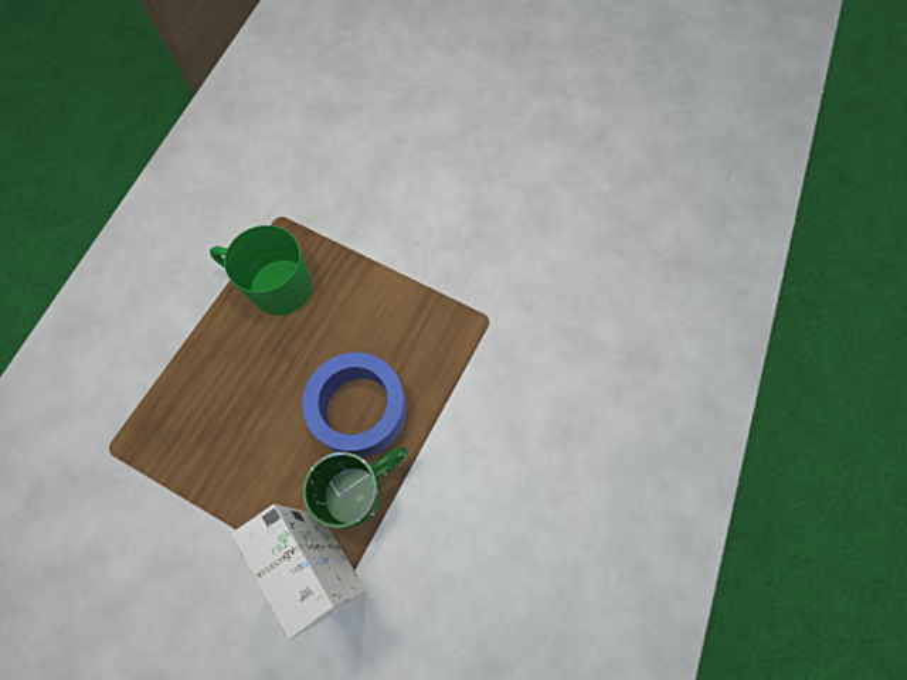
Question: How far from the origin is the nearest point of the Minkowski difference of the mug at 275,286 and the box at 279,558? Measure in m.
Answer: 0.241 m.

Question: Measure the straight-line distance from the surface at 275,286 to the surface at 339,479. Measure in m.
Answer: 0.256 m.

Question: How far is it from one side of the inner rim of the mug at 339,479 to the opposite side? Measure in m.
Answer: 0.067 m.

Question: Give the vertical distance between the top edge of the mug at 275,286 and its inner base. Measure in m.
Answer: 0.076 m.

